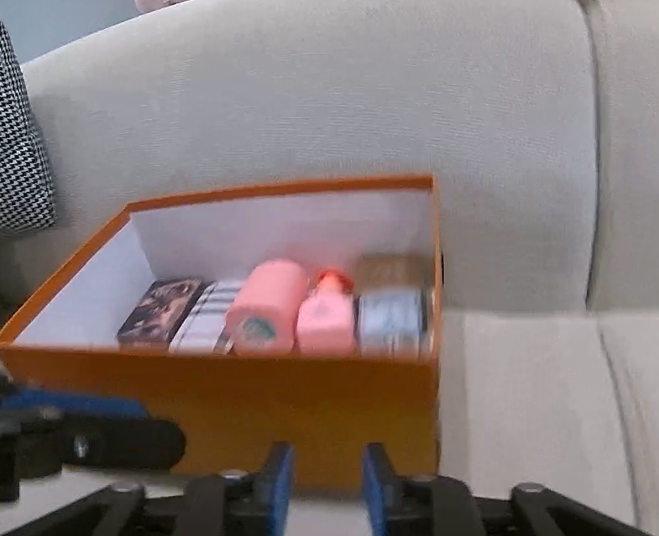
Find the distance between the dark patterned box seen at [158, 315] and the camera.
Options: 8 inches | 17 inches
17 inches

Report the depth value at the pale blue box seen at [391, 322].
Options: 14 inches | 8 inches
14 inches

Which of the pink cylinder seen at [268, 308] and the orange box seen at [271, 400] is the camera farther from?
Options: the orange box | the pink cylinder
the pink cylinder

